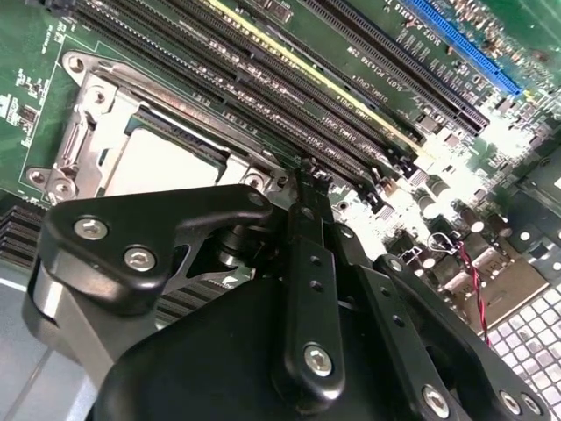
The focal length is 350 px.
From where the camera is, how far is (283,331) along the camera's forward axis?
0.069 m

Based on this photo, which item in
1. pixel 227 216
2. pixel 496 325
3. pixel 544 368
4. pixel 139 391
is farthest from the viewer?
pixel 496 325

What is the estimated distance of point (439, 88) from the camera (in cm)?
13.2

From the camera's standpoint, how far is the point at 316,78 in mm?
134

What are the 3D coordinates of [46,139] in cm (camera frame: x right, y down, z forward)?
(-9.8, -2.9, 14.5)

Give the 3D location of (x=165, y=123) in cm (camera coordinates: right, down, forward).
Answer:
(-4.6, -3.4, 13.9)

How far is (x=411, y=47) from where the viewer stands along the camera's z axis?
0.132m

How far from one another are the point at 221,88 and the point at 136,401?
0.367 feet

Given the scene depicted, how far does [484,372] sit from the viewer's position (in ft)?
0.271

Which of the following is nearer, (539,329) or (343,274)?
(343,274)

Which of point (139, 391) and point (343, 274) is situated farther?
point (343, 274)

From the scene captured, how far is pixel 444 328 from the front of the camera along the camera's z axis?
0.317 feet

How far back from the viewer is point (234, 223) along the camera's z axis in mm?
106

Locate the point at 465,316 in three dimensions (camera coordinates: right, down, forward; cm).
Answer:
(9.6, 5.5, 17.6)

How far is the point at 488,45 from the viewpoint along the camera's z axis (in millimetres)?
108

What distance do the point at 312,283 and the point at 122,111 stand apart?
0.100 metres

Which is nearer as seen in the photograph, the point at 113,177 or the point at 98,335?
the point at 98,335

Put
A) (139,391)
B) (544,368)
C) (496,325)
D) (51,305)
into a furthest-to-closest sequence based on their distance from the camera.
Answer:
(496,325), (544,368), (51,305), (139,391)

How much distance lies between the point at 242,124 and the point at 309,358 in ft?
0.338

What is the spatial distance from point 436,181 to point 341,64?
71mm

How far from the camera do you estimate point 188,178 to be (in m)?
0.149

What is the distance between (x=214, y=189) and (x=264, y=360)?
5.7 cm

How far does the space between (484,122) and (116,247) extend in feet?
0.460
